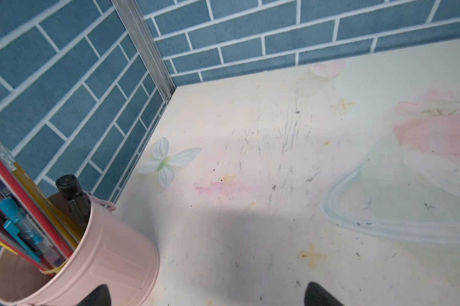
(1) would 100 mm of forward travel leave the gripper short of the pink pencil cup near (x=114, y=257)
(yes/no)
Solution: no
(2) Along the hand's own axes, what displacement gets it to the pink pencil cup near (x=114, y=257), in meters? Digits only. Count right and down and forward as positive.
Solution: [-0.089, 0.065, 0.068]
